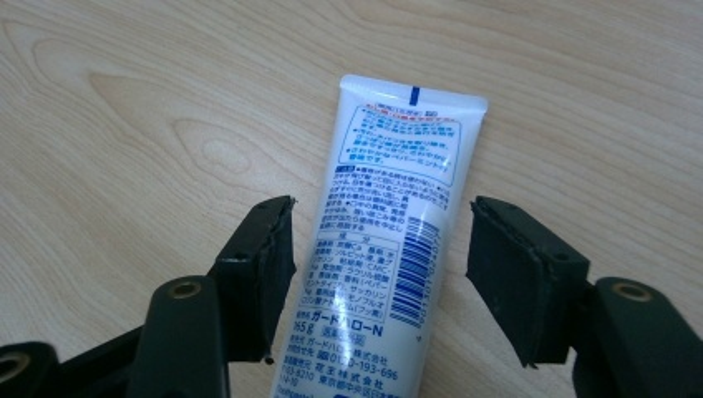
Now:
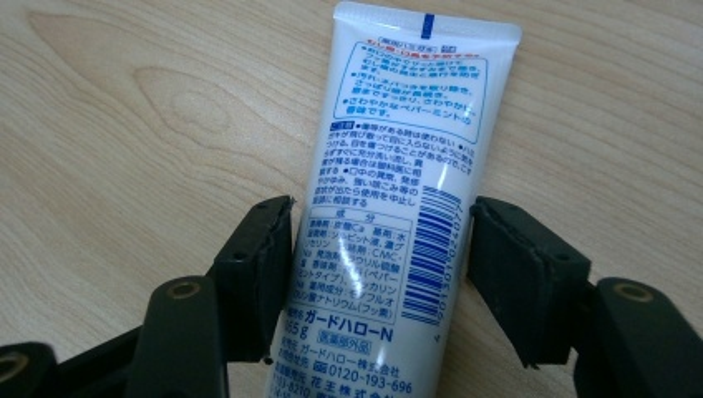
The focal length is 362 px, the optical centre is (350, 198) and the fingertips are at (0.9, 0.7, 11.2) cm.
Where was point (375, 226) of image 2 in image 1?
[370, 246]
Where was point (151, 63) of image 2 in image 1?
[188, 116]
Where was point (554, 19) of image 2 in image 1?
[514, 94]
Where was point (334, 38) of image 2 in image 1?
[340, 102]
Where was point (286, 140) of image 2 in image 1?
[297, 181]
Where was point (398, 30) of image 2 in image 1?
[391, 98]
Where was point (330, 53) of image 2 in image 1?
[336, 114]
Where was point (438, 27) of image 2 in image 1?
[423, 97]
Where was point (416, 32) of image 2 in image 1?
[406, 100]
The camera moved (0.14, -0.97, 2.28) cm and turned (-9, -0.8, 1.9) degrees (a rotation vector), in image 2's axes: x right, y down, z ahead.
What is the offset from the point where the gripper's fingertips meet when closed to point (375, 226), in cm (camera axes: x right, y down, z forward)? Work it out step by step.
In image 1: (370, 246)
Lens distortion: small
With the camera's turn undone = (370, 246) rotated by (9, 0.8, -1.9) degrees = (376, 188)
Shift in y = 188 - 226 = -38 px
Pixels from centre = 188 - 198 = -10 px
Depth = (focal length * move down - pixels from centre * move ahead) / shift = (362 * (-0.97) - (-10) * 2.28) / (-38) = (-351.14 - (-22.8)) / (-38) = -328.34 / (-38) = 8.6 cm
Right of the camera = (x - centre x) * depth / focal length = (375 - 350) * 8.6 / 362 = 0.6 cm
Down from the camera = (y - centre y) * depth / focal length = (226 - 198) * 8.6 / 362 = 0.7 cm
From the fingertips = (right, down, depth) - fingertips = (0.6, 0.7, 8.6) - (0.9, 0.7, 11.2) = (-0.3, 0.0, -2.6) cm
Would closing now pinch that exact spot? yes
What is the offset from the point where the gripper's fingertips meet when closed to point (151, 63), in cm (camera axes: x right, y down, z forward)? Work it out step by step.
In image 1: (188, 116)
Lens distortion: small
With the camera's turn undone = (188, 116) rotated by (9, 0.8, -1.9) degrees = (183, 60)
Shift in x = 183 - 151 = 32 px
Pixels from centre = 183 - 350 = -167 px
Depth = (focal length * move right - pixels from centre * move ahead) / shift = (362 * 0.14 - (-167) * 2.28) / 32 = (50.68 - (-380.76)) / 32 = 431.44 / 32 = 13.5 cm
Right of the camera = (x - centre x) * depth / focal length = (151 - 350) * 13.5 / 362 = -7.4 cm
Down from the camera = (y - centre y) * depth / focal length = (63 - 198) * 13.5 / 362 = -5.0 cm
From the fingertips = (right, down, depth) - fingertips = (-7.4, -5.0, 13.5) - (0.9, 0.7, 11.2) = (-8.3, -5.7, 2.3) cm
Would closing now pinch that exact spot? no
